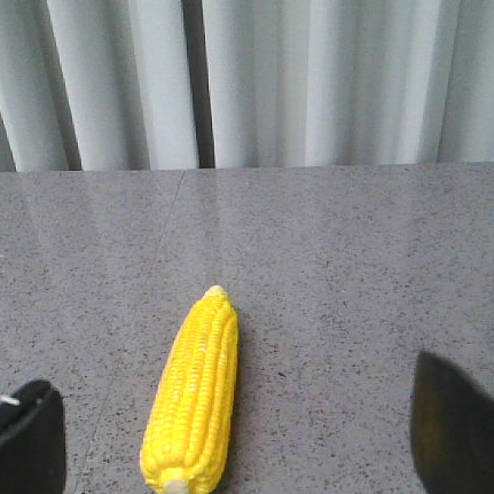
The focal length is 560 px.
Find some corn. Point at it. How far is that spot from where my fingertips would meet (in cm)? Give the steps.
Where the fingertips would meet: at (244, 416), depth ≈ 11.7 cm
Corn: at (183, 452), depth ≈ 30.4 cm
Ahead = object depth - fingertip depth = 30.4 - 11.7 = 18.7 cm
Right of the fingertips ≈ -2.8 cm
Down from the fingertips ≈ 7.0 cm
Straight-line distance = √(ahead² + right² + down²) = √(18.7² + (-2.8)² + 7.0²) = 20.2 cm
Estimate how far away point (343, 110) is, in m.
0.680
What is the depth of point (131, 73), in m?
0.682
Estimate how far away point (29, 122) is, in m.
0.708
